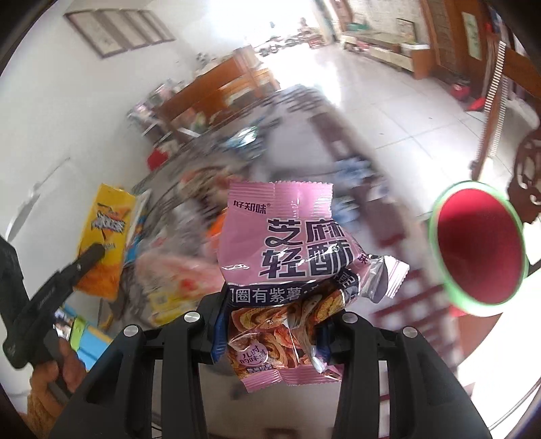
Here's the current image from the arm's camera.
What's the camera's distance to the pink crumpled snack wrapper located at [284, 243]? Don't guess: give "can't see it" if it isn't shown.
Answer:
0.086 metres
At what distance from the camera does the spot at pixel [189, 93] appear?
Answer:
0.612 metres
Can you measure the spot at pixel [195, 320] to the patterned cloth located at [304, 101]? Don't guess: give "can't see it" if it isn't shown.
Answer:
0.573 metres
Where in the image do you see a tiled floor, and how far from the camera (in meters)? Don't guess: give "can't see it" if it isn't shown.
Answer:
[405, 101], 1.313 metres
